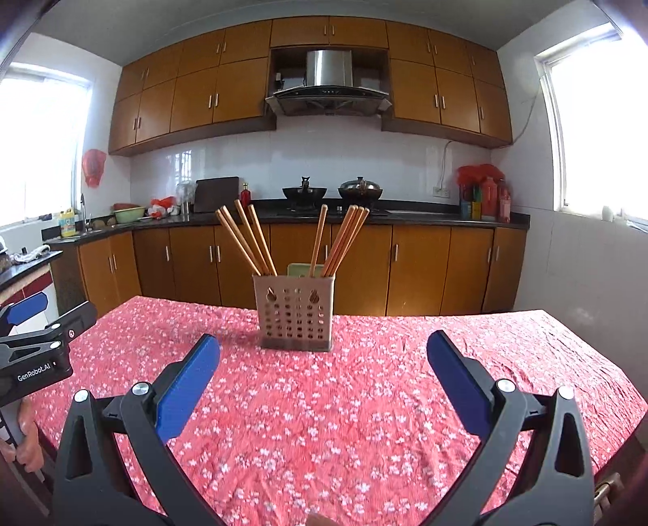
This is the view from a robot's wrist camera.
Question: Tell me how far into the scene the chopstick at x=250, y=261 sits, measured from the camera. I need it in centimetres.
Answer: ~37.5 centimetres

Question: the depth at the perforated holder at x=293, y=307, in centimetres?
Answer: ~40.1 centimetres

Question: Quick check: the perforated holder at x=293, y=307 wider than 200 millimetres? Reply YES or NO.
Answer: NO

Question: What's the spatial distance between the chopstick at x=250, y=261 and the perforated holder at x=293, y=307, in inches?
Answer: ~4.0 inches

